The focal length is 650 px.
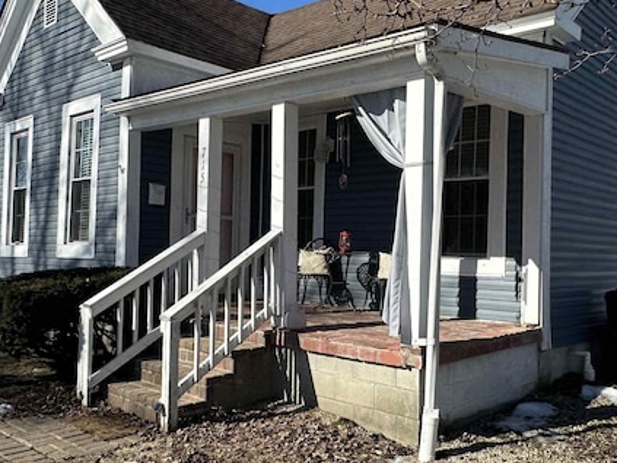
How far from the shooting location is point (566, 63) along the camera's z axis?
604 centimetres

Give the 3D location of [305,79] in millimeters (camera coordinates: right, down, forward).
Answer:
(-24, -1329, 5632)

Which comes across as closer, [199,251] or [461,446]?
[461,446]

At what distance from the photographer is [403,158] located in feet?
17.1

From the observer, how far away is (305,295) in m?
8.37

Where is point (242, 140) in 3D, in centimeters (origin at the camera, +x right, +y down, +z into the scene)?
(-91, -126, 895)

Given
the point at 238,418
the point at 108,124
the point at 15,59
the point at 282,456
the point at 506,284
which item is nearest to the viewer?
the point at 282,456

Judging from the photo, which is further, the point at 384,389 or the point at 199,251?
the point at 199,251

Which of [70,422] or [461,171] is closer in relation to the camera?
[70,422]

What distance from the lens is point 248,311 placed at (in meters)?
6.89

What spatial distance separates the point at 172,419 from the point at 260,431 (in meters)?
0.66

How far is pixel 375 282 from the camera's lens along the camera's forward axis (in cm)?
749

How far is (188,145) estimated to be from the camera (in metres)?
8.52

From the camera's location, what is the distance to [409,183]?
492 cm

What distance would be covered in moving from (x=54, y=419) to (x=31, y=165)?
573cm

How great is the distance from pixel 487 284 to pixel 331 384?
2.21 meters

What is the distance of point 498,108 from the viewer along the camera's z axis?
21.7ft

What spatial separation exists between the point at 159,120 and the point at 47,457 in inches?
166

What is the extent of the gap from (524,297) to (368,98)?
2523 millimetres

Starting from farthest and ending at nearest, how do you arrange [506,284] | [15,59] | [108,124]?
[15,59], [108,124], [506,284]

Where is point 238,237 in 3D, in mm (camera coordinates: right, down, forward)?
(-959, 78, 8876)

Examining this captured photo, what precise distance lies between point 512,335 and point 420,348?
141cm

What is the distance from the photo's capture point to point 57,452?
4446 millimetres
